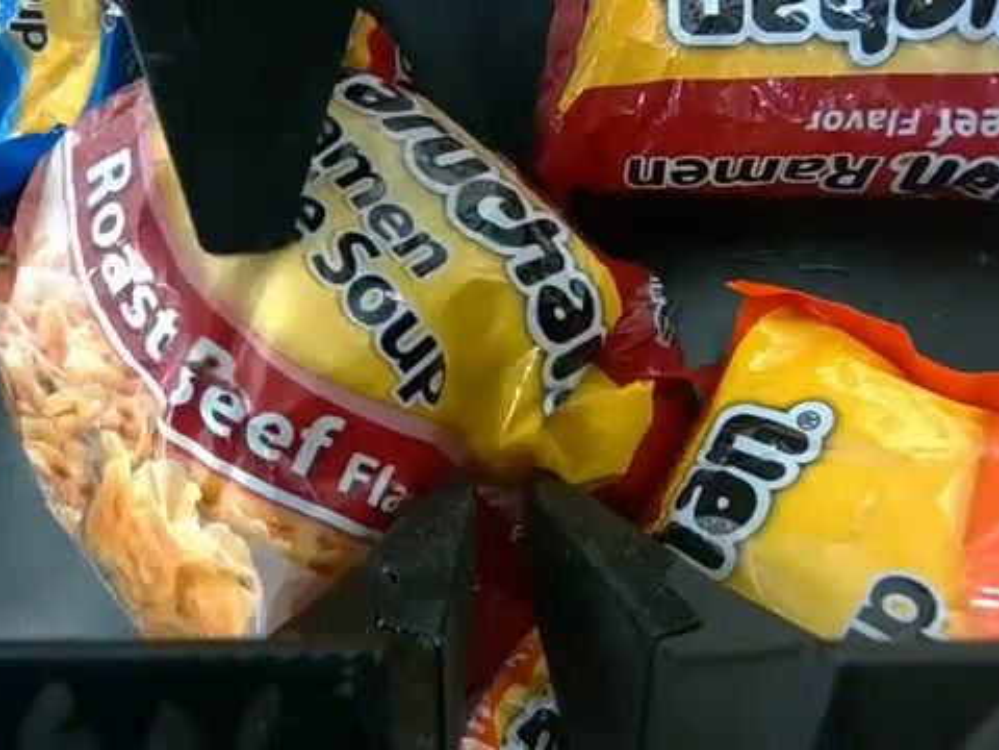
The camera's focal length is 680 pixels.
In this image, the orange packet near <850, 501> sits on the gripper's right.
